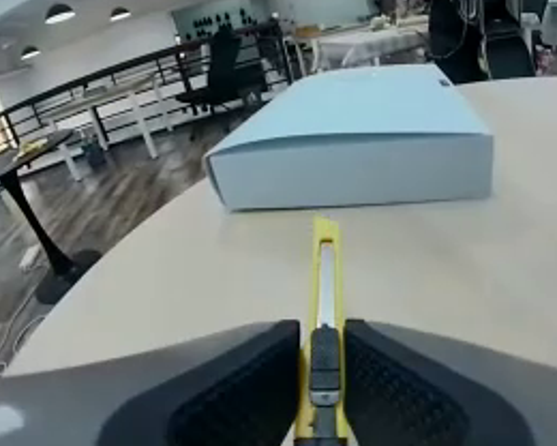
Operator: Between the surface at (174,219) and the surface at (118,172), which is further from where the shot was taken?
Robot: The farther one is the surface at (118,172).
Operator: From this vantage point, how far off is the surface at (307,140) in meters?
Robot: Maybe 0.25m.
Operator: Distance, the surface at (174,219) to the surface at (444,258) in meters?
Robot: ~0.26m
